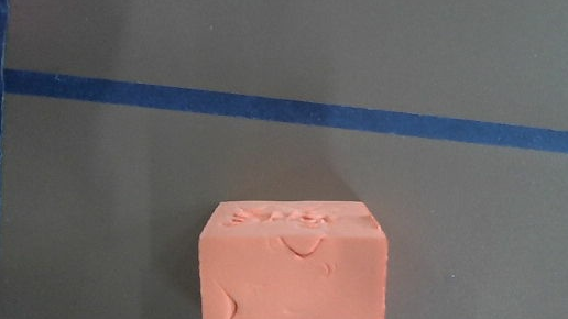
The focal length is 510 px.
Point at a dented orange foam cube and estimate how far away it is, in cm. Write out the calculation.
Pixel: (294, 270)
Edge pixels: (203, 307), (384, 307)
Size in pixels = 384 - 203 = 181 px
Real size ≈ 5.8 cm
Depth = focal length × real size / size in pixels = 510 × 5.8 / 181 = 16.3 cm
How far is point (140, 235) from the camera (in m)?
0.220
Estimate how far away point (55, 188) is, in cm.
21.6
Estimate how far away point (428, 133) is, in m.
0.223
